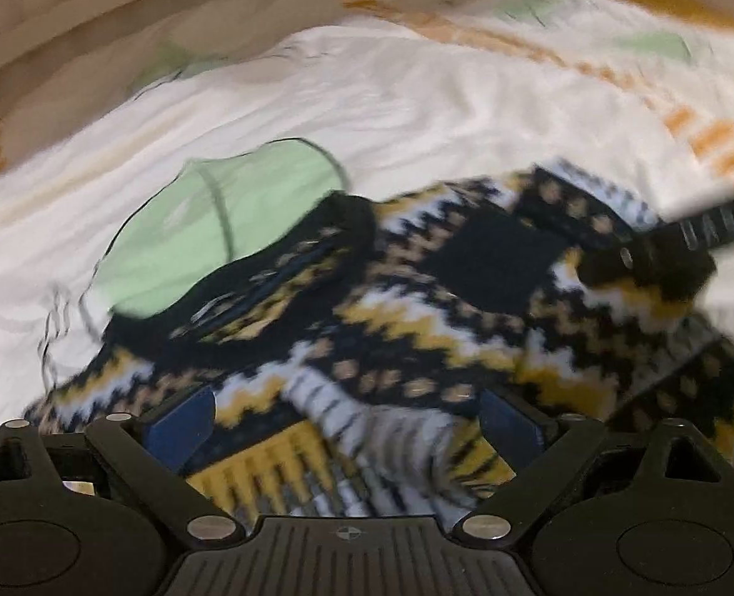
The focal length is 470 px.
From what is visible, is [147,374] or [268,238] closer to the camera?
[147,374]

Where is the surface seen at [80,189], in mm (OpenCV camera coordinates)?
(-325, -122, 447)

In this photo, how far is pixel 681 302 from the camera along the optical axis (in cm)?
19.3

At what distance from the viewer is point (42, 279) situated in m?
0.36

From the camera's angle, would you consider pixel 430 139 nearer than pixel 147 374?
No

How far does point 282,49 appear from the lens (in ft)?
2.03

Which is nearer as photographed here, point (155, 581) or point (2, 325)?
point (155, 581)

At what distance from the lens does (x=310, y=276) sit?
27.6 cm

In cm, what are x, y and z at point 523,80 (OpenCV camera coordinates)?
(14.8, -20.1, 38.3)

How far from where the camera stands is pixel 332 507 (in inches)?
6.91

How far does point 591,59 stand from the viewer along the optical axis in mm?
456

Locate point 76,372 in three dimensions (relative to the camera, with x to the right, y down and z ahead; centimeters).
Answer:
(-19.4, 5.1, 26.7)

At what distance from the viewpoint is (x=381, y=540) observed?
0.06 meters

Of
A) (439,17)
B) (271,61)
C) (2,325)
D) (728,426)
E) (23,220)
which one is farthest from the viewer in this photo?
(439,17)

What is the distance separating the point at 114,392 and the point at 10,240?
0.31 m

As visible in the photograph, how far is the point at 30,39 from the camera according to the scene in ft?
2.29

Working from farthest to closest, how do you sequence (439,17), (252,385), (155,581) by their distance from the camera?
1. (439,17)
2. (252,385)
3. (155,581)

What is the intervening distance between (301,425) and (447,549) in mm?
158

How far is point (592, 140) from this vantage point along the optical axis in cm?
33.4

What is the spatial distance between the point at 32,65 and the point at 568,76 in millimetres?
1071

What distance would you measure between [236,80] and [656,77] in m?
0.51

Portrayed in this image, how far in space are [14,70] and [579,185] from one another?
113.8cm

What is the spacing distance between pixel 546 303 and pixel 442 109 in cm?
26.4
